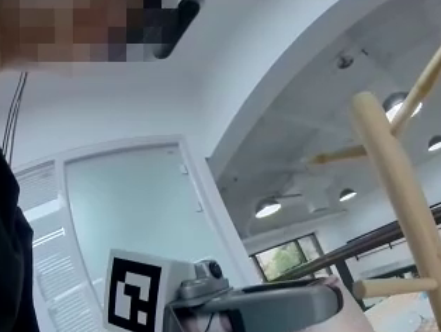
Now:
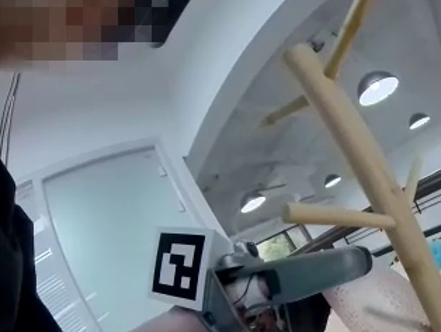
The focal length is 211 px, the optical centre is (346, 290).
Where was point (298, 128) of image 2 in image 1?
[319, 141]
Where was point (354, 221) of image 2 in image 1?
[407, 288]
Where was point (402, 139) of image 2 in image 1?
[419, 160]
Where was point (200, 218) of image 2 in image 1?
[215, 220]
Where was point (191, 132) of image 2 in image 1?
[216, 135]
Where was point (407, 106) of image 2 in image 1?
[428, 128]
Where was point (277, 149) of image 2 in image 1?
[297, 159]
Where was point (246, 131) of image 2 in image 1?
[269, 138]
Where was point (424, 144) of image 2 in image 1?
out of view
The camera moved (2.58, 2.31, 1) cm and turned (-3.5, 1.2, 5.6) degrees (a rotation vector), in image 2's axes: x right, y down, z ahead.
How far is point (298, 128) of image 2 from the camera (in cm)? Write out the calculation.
Same point in image 1: (319, 141)
Lens distortion: too large to triangulate
Depth ≈ 385.1 cm
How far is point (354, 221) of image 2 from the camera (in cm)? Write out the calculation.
Same point in image 1: (407, 288)
Lens distortion: small
Corrected for the turn = (407, 288) rotated by (3.5, -1.2, -5.6) degrees = (401, 269)
Disparity in y = 269 - 221 = 48 px
Pixels from centre = 269 - 290 = -21 px
Depth = (focal length × move down - pixels from centre × move ahead) / disparity = (211 × 2.31 - (-21) × 1) / 48 = (487.41 - (-21)) / 48 = 508.41 / 48 = 10.6 cm
